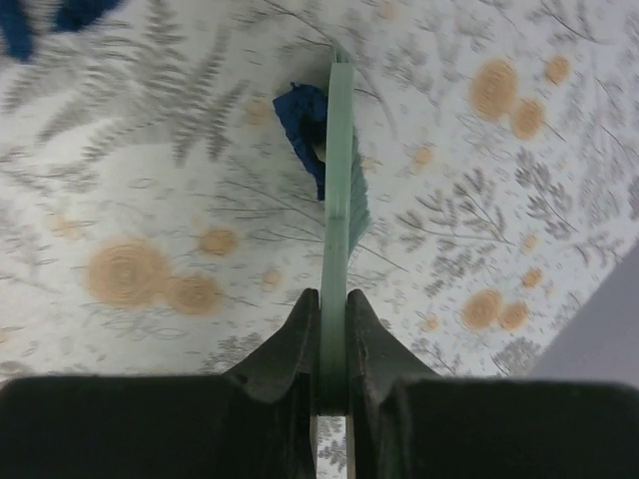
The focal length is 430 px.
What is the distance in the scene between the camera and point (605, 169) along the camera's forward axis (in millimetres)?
355

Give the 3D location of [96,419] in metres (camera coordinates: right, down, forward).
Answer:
(-0.017, 0.014, 0.033)

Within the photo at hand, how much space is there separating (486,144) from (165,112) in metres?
0.215

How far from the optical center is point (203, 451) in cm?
3.1

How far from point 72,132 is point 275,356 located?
0.194 meters

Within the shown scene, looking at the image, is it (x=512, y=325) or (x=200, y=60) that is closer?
(x=200, y=60)

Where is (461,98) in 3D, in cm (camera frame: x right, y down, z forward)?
(9.5, -9.5, 28.6)

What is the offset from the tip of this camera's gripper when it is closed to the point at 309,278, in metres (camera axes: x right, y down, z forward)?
(-0.012, 0.007, 0.152)

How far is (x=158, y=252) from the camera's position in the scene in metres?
0.260

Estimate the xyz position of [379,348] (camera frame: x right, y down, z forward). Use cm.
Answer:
(1.3, 2.3, 9.1)

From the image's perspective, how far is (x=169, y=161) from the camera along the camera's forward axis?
0.795 feet

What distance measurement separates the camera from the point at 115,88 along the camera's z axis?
0.221 meters

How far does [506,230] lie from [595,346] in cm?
21.5

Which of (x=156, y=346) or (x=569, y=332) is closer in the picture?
(x=156, y=346)

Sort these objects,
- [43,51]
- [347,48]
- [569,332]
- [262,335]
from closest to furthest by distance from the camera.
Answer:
[43,51] < [347,48] < [262,335] < [569,332]

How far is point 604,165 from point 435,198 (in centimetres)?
16.6

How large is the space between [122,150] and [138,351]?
12.9cm

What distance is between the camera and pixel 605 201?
1.212 feet

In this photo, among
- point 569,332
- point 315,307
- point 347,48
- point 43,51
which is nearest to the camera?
point 315,307

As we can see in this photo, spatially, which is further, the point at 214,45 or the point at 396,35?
the point at 396,35

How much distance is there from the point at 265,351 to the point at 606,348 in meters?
0.476

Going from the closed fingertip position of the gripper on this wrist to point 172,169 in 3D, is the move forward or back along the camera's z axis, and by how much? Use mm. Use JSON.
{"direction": "forward", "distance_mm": 95}

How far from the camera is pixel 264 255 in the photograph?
11.14 inches

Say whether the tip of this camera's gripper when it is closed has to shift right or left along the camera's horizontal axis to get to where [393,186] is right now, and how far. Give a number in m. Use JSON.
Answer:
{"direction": "right", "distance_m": 0.046}

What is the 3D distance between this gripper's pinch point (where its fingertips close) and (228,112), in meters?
0.142

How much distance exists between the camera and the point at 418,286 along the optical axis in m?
0.336

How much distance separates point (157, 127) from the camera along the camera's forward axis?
23.4cm
